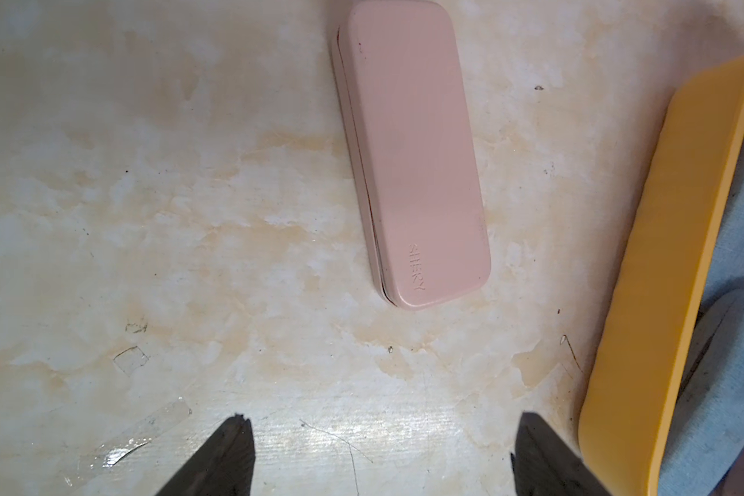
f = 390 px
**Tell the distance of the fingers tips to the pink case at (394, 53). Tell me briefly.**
7.0 in in a straight line.

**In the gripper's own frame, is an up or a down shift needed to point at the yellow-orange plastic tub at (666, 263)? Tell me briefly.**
Shift down.

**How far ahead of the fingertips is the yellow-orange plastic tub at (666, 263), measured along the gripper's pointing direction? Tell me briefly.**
Roughly 6.4 in.

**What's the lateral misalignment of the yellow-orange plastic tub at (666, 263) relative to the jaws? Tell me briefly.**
It comes to 7.8 in right.

